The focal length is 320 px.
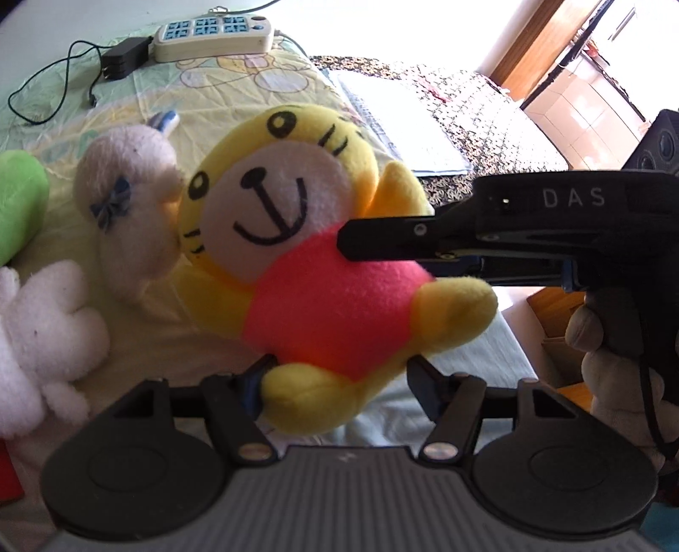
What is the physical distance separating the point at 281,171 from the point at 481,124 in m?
0.75

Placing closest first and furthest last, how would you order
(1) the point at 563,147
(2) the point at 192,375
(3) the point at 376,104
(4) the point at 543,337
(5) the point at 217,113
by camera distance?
(2) the point at 192,375, (5) the point at 217,113, (3) the point at 376,104, (4) the point at 543,337, (1) the point at 563,147

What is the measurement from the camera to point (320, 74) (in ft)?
1.14

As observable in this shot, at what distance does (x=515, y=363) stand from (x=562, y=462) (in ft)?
0.74

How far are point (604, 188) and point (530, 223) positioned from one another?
0.03 metres

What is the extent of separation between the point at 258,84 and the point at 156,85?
12.5cm

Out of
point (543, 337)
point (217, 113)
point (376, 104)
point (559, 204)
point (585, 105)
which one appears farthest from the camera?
point (585, 105)

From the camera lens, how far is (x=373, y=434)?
0.19m

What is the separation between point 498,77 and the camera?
0.92m

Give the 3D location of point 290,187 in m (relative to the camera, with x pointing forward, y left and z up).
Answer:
(0.130, 0.026, 0.041)

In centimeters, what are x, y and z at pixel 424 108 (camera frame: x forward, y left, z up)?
(59.3, -15.9, 37.3)

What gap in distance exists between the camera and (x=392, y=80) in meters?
0.62

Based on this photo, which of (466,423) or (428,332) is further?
(428,332)

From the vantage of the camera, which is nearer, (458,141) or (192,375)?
(192,375)

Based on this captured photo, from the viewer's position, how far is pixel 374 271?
0.422 ft

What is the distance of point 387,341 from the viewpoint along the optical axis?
0.409 feet

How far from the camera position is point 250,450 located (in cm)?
6.0

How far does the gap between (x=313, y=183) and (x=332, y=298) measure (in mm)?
51

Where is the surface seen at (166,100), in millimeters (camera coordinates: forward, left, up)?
(256, 198, 196)

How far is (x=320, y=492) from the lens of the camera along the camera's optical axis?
4.9cm

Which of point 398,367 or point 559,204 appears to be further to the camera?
point 398,367

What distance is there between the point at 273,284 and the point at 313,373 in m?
0.04

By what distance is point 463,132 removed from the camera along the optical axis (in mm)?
624
